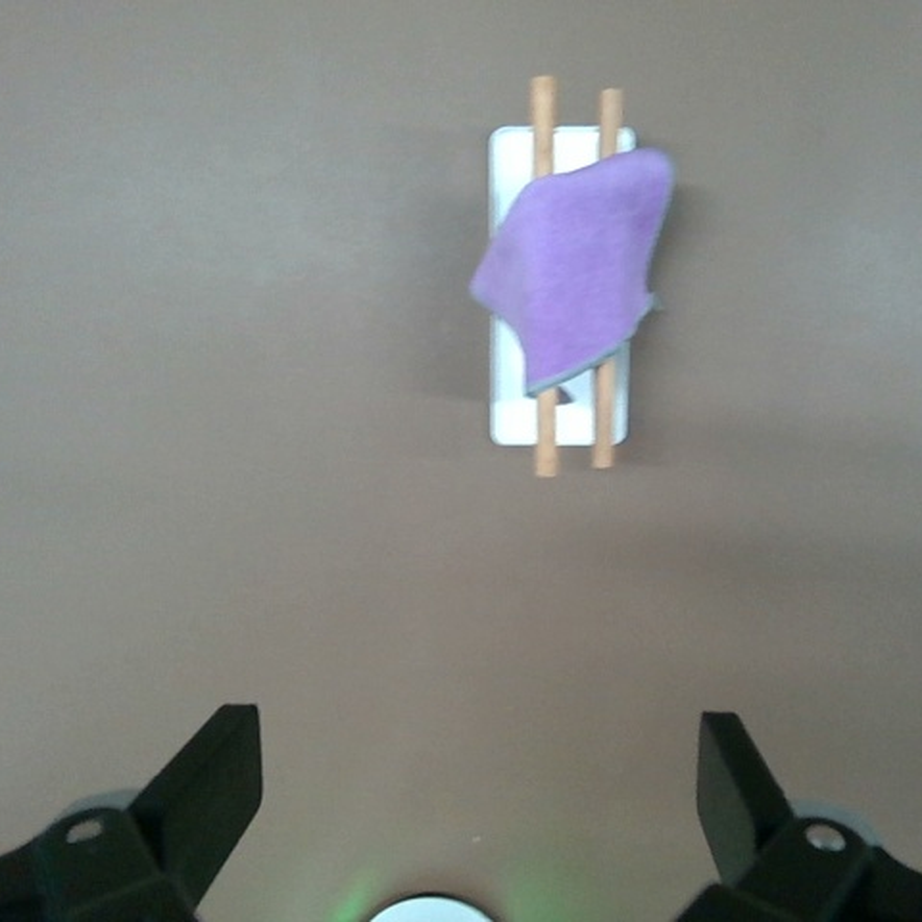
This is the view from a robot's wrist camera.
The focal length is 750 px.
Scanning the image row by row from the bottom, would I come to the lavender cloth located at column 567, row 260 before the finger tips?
No.
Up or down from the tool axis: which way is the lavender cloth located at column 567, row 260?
Up.
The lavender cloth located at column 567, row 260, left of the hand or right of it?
Right.
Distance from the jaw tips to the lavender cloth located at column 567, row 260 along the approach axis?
0.302 m.
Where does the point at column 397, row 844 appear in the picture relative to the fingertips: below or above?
Below.
